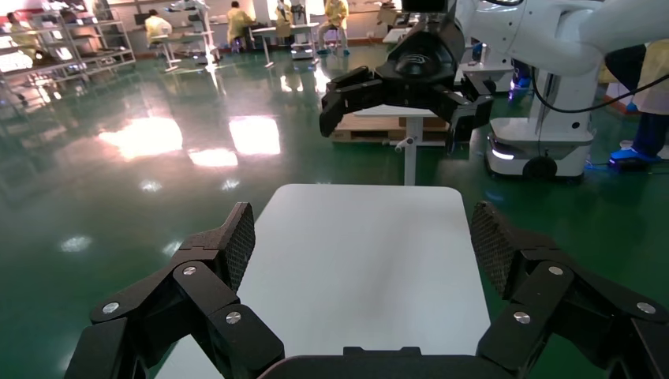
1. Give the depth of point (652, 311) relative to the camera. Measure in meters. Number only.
0.089
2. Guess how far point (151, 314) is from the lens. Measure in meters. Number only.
0.095
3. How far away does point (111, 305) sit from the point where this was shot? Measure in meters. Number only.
0.094
